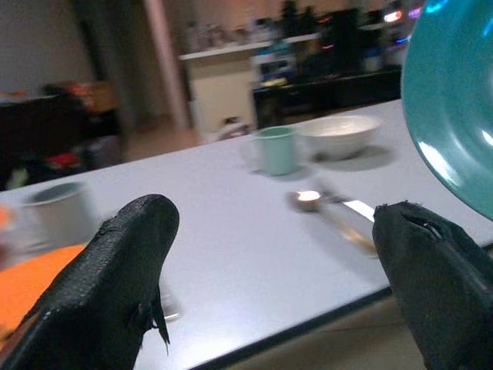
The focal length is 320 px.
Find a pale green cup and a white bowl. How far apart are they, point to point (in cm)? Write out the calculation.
Pale green cup: pixel (276, 144), depth ≈ 60.3 cm
White bowl: pixel (333, 138), depth ≈ 58.7 cm
Difference across the image ≈ 10.6 cm
Depth difference = 60.3 - 58.7 = 1.6 cm
Total distance = sqrt(difference across the image^2 + depth difference^2) = sqrt(10.6^2 + 1.6^2) = 10.7 cm
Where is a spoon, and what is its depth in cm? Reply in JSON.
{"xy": [309, 200], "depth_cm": 48.7}
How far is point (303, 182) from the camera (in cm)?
57.9
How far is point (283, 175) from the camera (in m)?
0.630
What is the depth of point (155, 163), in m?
0.820
